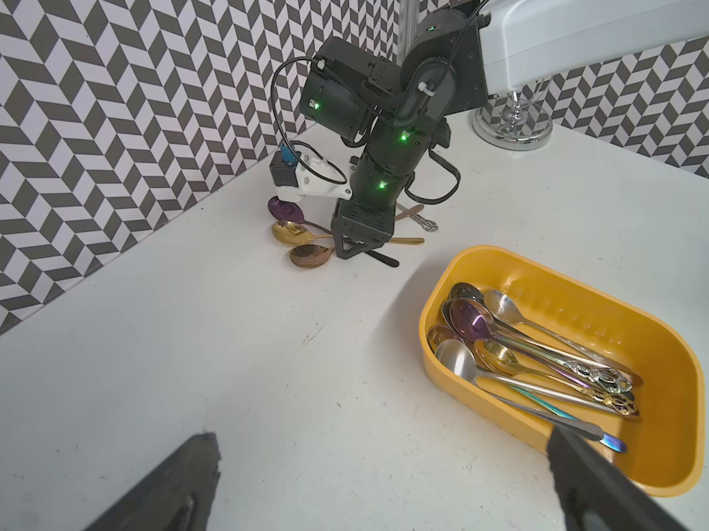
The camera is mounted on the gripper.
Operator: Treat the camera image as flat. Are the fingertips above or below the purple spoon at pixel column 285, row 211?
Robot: Below
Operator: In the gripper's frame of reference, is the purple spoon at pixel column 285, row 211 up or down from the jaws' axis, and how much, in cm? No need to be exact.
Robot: Down by 11 cm
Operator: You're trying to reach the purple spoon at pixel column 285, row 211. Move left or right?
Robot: Left
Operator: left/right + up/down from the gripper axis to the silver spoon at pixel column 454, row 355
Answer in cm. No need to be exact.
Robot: Right by 10 cm, then down by 17 cm
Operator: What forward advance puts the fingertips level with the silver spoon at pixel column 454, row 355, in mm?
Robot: 202 mm
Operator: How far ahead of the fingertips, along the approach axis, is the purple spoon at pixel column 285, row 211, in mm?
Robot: 407 mm
